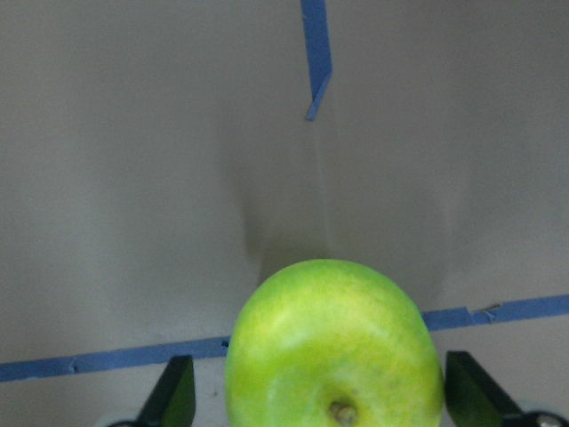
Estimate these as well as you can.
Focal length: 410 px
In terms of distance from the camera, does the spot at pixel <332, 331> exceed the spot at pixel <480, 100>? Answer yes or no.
No

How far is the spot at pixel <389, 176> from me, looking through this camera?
18.1 cm

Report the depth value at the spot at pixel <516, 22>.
16.9 cm

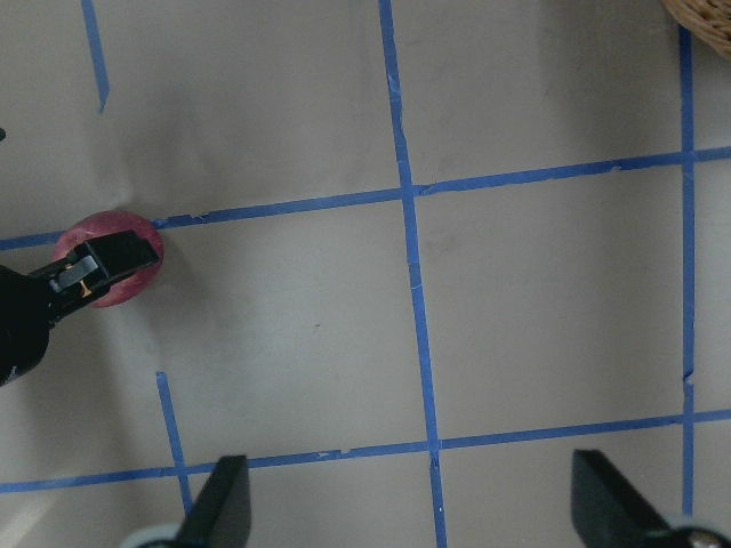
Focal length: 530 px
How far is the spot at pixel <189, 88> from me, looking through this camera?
44.5 cm

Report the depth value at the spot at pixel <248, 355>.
49.1 cm

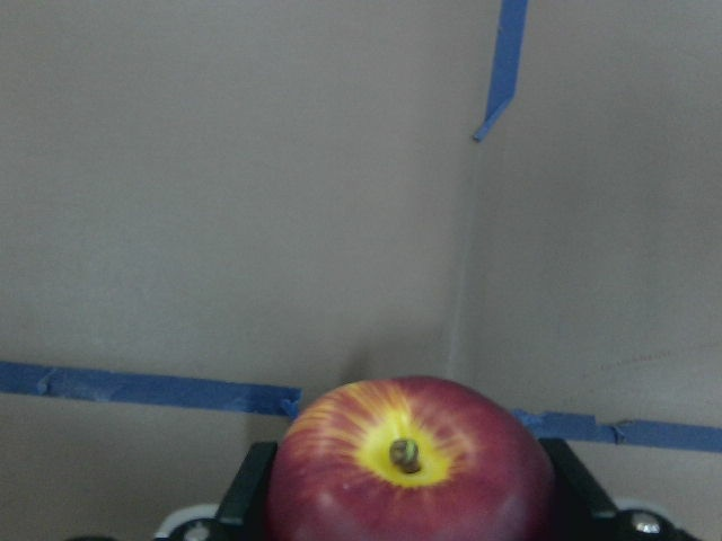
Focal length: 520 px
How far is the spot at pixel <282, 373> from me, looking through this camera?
17.9 cm

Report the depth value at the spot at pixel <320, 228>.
18.0 cm

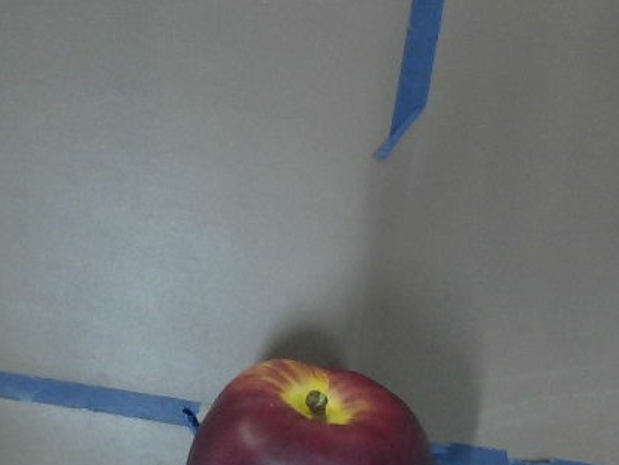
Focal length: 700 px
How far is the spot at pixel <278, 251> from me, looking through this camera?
23.5 cm

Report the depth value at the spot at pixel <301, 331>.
23.9 cm

